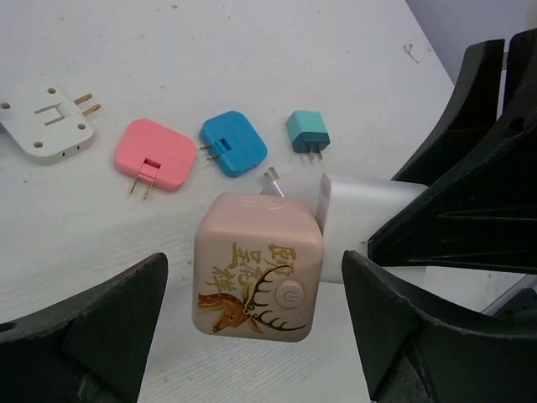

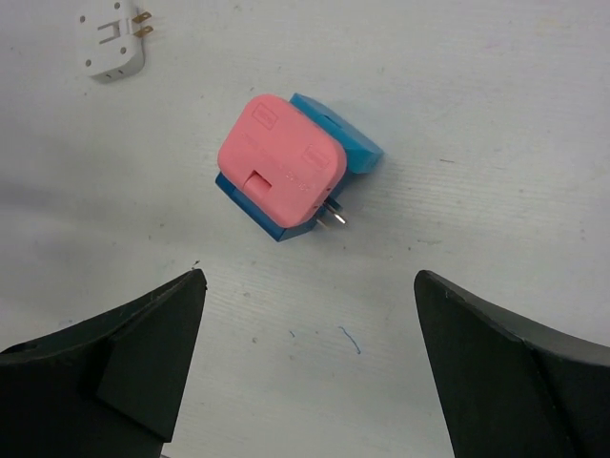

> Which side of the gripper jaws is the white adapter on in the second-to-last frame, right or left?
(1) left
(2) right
1
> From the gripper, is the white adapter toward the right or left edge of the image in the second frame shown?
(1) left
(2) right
1
